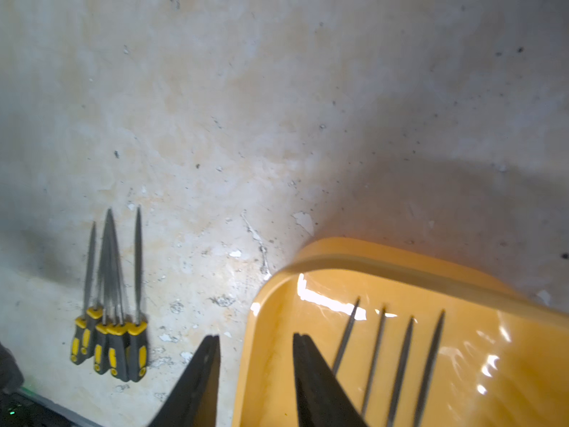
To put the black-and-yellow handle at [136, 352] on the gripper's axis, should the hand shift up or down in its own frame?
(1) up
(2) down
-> 2
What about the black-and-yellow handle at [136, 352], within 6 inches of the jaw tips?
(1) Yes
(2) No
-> 2
